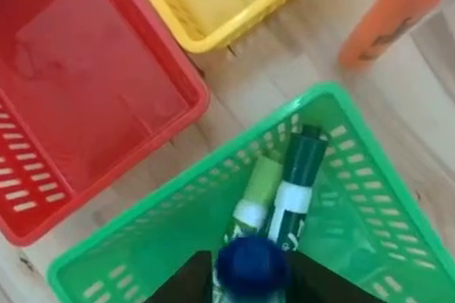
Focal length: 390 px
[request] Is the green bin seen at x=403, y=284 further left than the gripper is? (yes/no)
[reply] no
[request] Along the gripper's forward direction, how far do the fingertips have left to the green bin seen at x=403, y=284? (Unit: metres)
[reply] 0.067 metres
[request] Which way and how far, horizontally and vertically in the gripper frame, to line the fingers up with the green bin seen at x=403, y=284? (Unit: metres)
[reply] 0.083 metres to the right and 0.051 metres down
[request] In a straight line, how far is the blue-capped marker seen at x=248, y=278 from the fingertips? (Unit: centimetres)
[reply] 1.8 centimetres
